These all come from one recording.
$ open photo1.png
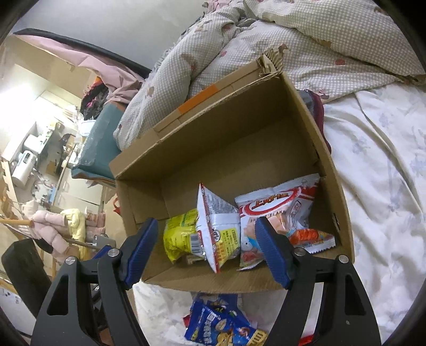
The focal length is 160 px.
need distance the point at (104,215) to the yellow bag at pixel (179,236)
Approx. 2.404 m

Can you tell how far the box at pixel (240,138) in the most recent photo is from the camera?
Approx. 0.243 m

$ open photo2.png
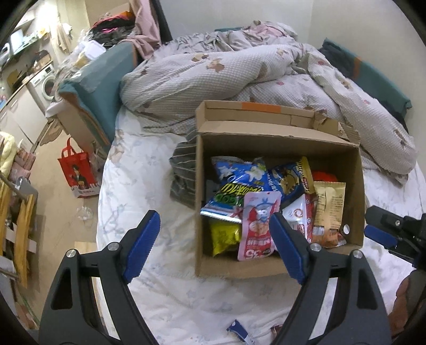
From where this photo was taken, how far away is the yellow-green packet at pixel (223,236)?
Approx. 0.227 m

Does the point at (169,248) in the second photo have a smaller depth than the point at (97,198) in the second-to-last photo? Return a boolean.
True

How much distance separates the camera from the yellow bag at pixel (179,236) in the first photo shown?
Approx. 0.234 m

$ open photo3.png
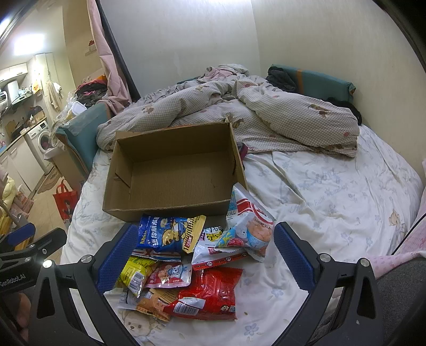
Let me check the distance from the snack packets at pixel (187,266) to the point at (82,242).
Approx. 0.305 m

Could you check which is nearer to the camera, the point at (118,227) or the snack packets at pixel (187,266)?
The snack packets at pixel (187,266)

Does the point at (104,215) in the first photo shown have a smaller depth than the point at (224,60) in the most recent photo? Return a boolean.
False

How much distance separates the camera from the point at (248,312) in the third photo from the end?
Approx. 0.179 m

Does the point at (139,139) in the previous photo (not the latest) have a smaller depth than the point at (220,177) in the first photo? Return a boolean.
False

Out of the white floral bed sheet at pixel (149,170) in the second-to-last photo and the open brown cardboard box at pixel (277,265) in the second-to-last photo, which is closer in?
The open brown cardboard box

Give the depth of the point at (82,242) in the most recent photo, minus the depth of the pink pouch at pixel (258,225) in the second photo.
0.094 m

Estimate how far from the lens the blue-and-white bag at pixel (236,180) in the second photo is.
Approx. 0.216 m

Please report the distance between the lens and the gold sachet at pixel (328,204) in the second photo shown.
Approx. 0.207 m

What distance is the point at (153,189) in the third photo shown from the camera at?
Approx. 0.401 m

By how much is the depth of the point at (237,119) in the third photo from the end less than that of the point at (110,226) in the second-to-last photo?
0.100 m

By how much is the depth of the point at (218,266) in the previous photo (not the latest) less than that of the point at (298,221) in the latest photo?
0.078 m

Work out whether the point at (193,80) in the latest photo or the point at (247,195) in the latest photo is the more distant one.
The point at (193,80) in the latest photo

